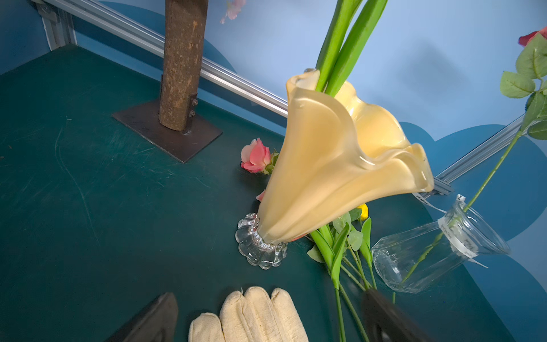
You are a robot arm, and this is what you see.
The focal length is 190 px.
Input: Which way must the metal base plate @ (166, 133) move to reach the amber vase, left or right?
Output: Right.
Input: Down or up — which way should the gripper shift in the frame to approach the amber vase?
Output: Up.
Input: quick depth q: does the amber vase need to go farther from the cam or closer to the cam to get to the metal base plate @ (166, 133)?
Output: Farther.
